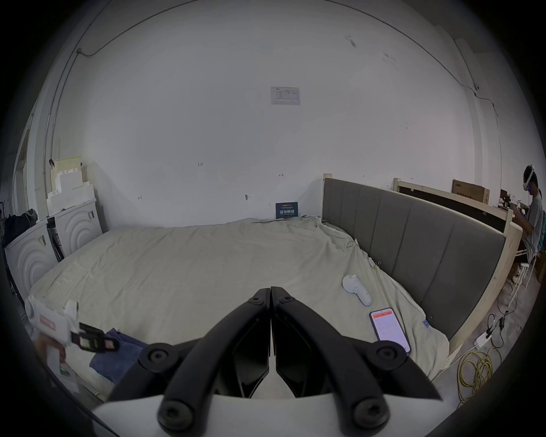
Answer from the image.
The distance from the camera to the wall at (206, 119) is 100.0 centimeters.
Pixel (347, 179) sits 124.6 centimeters from the camera.
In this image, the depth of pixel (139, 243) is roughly 81.6 centimeters.
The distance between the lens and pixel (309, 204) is 128.1 centimeters.
